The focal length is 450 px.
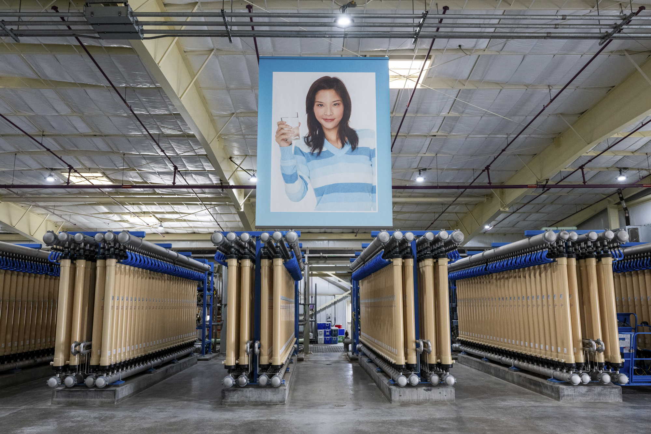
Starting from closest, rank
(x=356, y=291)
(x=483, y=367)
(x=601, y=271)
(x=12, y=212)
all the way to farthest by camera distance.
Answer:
(x=601, y=271)
(x=483, y=367)
(x=356, y=291)
(x=12, y=212)

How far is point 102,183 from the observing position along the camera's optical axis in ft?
68.2

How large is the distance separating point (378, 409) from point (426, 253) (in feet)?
10.6

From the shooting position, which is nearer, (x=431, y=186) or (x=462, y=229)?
(x=431, y=186)

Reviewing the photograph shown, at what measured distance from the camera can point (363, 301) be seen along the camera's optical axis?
15.4m

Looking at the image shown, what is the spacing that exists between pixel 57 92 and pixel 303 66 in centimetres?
857

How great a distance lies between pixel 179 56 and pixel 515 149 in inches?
511

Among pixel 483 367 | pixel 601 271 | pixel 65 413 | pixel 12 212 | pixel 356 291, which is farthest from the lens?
pixel 12 212

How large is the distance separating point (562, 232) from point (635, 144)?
11.4m

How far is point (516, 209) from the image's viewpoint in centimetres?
2436

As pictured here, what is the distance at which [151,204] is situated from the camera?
23.6 metres

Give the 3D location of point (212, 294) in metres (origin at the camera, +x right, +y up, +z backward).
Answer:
(-4.20, -2.88, -16.58)

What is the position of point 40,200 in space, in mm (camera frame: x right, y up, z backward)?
(-14178, 827, -22297)

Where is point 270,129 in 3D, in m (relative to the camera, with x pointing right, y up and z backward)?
(-1.03, 1.65, -8.46)

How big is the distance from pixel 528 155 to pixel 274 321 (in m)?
14.2

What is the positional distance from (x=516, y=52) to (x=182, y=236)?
2409 cm

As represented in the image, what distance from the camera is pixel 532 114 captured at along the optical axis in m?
14.7

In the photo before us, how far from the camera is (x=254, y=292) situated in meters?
9.72

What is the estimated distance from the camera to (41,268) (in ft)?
38.8

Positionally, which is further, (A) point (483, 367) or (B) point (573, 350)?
(A) point (483, 367)

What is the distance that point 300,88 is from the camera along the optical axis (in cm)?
864

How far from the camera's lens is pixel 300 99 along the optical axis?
859 cm

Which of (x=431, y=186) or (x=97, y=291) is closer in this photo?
(x=97, y=291)
